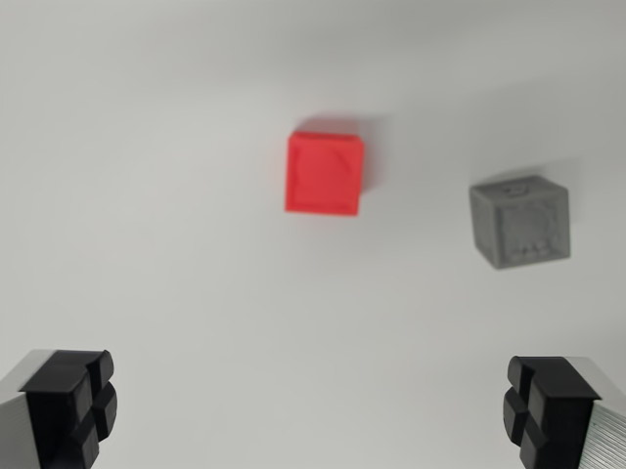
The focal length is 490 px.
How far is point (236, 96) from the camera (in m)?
0.390
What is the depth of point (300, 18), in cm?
37.3
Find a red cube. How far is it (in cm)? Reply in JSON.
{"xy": [325, 161], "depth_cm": 35.3}
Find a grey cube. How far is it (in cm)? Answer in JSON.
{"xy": [520, 215], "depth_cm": 36.4}
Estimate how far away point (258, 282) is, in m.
0.437
